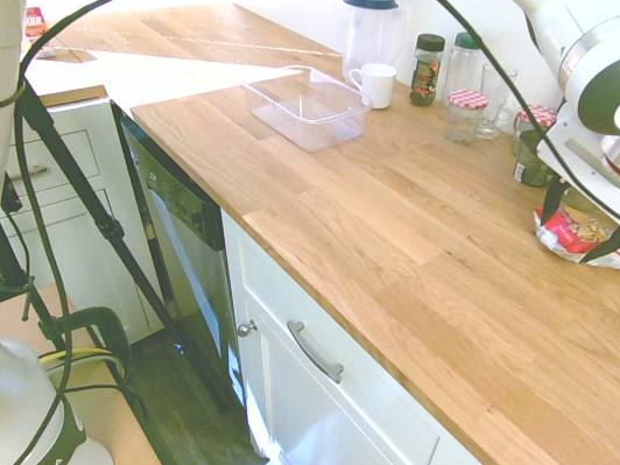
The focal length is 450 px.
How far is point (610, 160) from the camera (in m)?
0.498
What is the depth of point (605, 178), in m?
0.522
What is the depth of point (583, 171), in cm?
54.2
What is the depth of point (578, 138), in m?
0.529
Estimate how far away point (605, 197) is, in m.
0.532
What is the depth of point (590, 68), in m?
0.374
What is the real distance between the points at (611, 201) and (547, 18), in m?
0.225
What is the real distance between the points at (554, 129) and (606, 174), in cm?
8.0
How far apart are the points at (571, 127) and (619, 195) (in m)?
0.094
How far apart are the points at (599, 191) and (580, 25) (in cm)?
21.4
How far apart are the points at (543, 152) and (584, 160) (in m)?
0.055
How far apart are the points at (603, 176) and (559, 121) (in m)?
0.081
